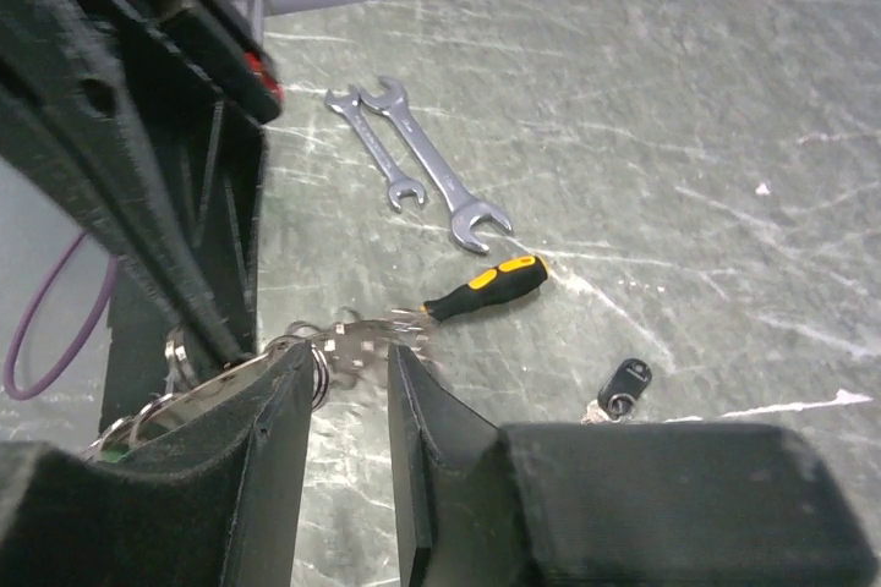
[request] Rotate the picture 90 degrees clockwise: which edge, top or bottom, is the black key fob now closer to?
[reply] bottom
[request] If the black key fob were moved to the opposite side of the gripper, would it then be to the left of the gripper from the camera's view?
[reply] yes
